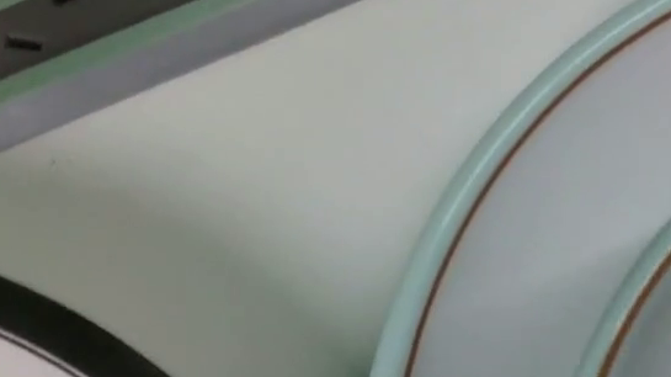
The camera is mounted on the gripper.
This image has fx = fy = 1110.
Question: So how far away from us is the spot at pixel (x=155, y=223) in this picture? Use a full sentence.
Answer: Along the camera's viewing axis, the spot at pixel (x=155, y=223) is 6.8 inches out.

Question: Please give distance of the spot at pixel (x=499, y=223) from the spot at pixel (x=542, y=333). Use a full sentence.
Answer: The Euclidean distance from the spot at pixel (x=499, y=223) to the spot at pixel (x=542, y=333) measures 0.7 inches.

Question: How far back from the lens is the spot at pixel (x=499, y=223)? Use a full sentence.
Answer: From the lens, the spot at pixel (x=499, y=223) is about 6.2 inches away.

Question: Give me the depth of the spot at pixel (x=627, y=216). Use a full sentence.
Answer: The estimated depth of the spot at pixel (x=627, y=216) from the camera is 6.3 inches.

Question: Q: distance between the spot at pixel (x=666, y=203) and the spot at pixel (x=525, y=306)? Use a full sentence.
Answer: Going straight from the spot at pixel (x=666, y=203) to the spot at pixel (x=525, y=306) covers 1.0 inches.

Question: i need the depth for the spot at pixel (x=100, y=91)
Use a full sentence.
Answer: The depth of the spot at pixel (x=100, y=91) is 6.9 inches.

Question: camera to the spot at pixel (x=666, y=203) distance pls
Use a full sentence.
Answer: Along the camera's viewing axis, the spot at pixel (x=666, y=203) is 6.3 inches out.

